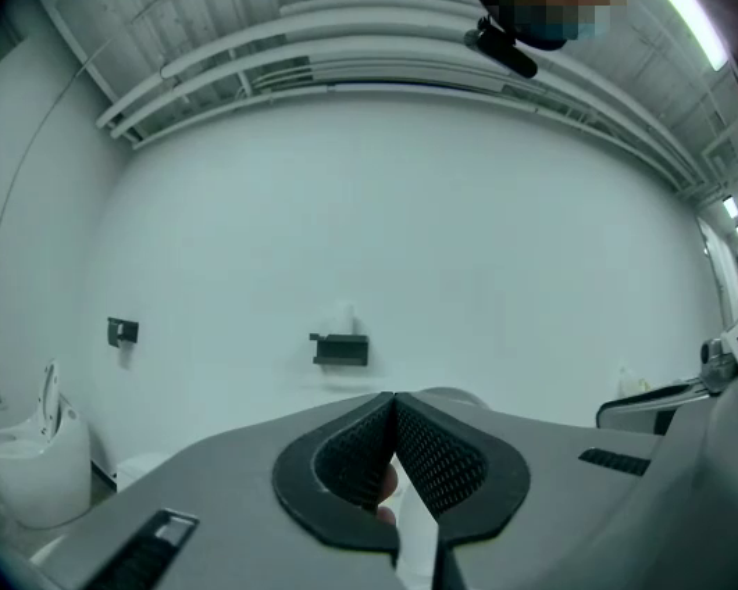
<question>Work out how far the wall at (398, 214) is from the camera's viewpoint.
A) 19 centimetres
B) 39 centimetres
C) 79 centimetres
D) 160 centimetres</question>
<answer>C</answer>
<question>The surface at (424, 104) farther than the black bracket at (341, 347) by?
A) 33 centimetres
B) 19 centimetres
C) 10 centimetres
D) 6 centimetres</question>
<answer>A</answer>
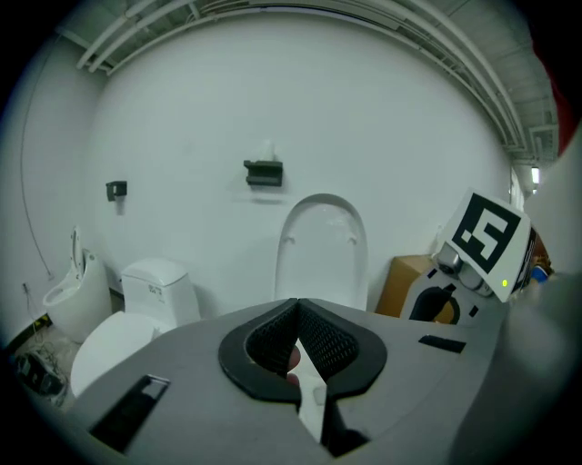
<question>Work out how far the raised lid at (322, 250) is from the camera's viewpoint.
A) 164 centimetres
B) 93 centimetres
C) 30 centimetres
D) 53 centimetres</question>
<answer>D</answer>
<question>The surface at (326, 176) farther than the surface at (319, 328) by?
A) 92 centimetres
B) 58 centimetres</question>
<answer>B</answer>
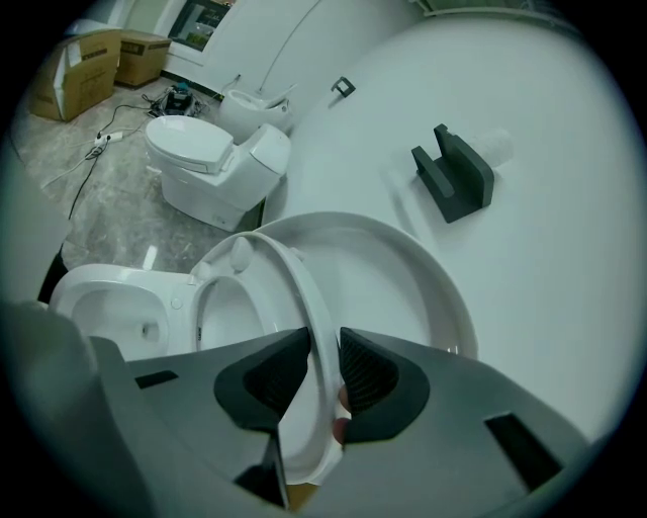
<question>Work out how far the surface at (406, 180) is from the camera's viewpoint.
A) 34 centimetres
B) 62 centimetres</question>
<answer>A</answer>
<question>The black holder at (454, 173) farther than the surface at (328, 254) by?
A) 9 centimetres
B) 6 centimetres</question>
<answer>B</answer>
